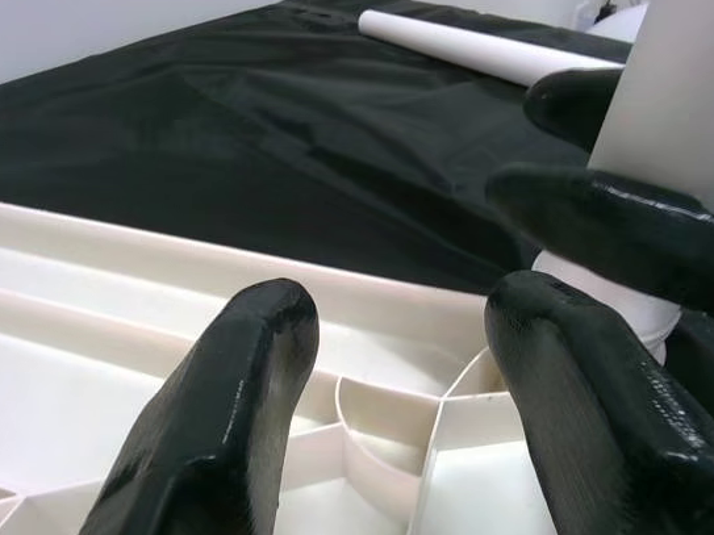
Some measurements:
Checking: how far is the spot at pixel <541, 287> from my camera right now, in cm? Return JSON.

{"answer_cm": 8.6}

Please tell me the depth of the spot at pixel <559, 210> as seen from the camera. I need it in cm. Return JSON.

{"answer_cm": 12.3}

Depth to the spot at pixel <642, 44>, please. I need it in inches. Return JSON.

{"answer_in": 4.9}

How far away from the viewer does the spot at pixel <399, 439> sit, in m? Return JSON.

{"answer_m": 0.194}

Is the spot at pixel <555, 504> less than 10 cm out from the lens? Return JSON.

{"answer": true}

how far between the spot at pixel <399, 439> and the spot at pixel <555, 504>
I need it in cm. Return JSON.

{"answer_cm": 12.6}

